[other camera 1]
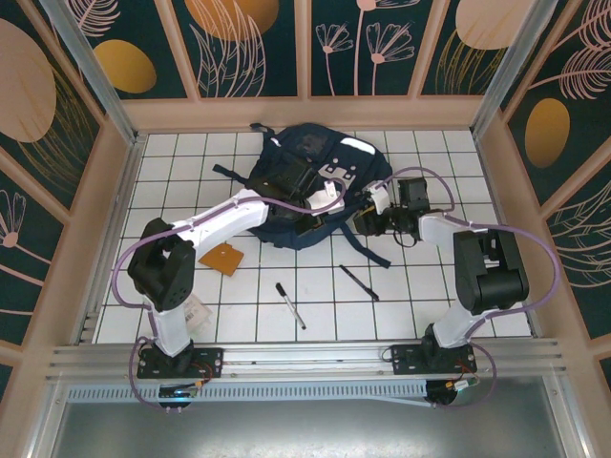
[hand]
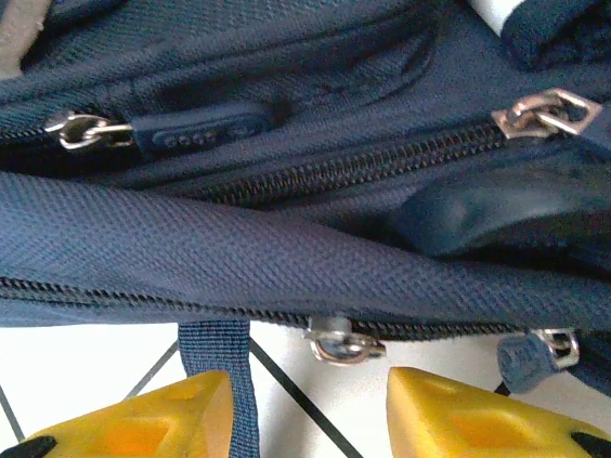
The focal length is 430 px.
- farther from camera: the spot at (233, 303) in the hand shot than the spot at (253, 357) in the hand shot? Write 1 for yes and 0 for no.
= 0
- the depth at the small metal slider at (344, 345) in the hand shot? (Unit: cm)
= 8
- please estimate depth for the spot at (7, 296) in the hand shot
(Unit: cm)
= 8
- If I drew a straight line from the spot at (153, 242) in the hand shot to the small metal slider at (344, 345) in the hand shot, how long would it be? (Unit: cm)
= 4
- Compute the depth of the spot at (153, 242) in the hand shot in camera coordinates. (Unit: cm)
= 7
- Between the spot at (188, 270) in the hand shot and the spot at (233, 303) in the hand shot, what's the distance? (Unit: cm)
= 1
